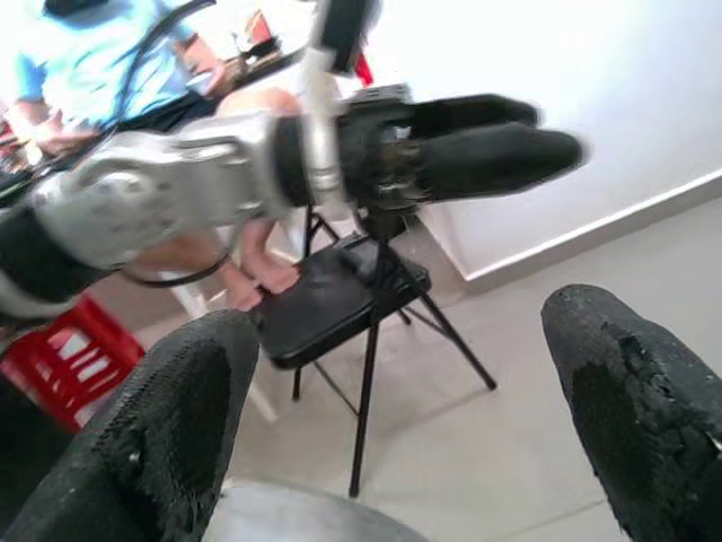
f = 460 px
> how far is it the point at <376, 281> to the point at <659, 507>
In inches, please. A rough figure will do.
35
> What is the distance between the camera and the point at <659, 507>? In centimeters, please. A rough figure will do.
7
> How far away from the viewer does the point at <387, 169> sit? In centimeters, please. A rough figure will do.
20
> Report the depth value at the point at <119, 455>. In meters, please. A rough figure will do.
0.06
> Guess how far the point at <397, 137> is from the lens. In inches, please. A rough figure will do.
8
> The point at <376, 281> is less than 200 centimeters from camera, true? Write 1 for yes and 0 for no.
1
